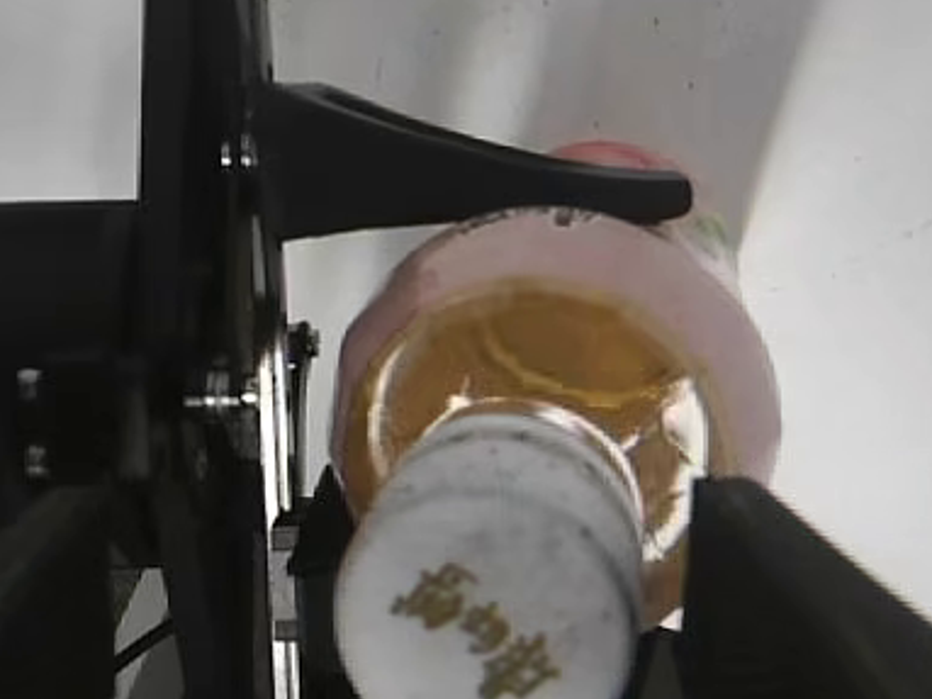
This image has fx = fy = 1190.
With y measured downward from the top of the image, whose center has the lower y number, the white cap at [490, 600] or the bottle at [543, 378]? the bottle
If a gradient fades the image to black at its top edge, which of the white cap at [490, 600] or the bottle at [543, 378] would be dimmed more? the bottle
